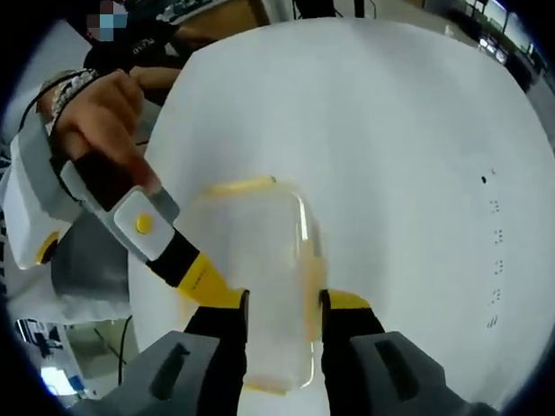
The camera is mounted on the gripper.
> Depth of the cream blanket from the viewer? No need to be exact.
I can't see the cream blanket here.
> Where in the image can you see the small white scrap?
I can't answer that: there isn't a small white scrap in the photo.
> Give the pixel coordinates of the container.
(255, 277)
